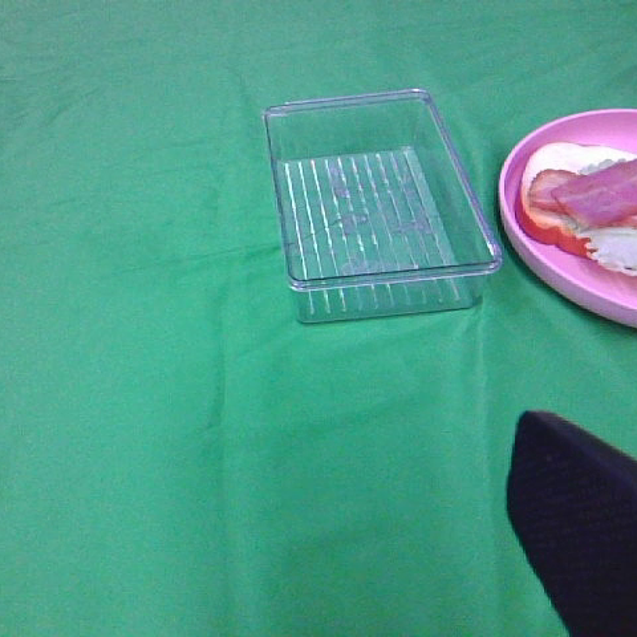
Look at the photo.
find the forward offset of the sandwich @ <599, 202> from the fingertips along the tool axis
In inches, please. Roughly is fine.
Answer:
13
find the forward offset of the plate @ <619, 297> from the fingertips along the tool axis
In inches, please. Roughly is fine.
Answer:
12
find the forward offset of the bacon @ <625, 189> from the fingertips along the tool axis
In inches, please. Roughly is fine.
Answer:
13
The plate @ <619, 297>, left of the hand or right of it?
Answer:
right
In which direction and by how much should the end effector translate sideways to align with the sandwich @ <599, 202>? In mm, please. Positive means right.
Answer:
244
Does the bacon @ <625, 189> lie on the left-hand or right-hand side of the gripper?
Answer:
right
